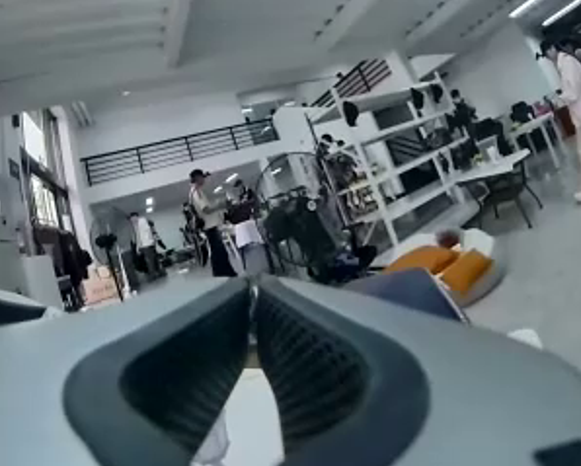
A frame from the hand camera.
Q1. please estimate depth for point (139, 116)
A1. ~4.109 meters.

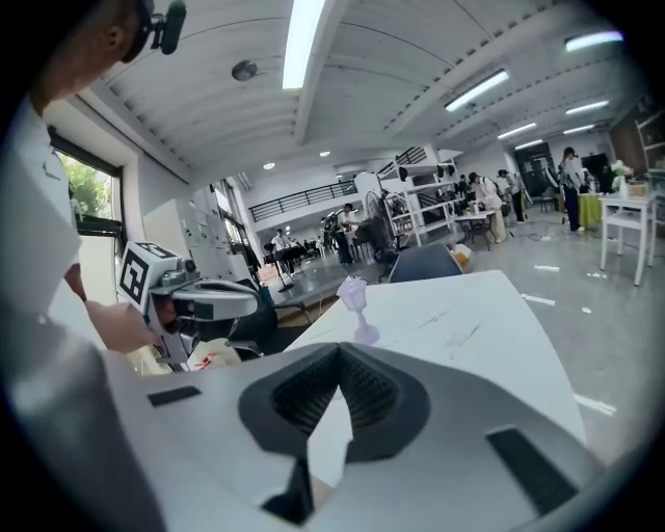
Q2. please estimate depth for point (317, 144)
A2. ~2.369 meters.

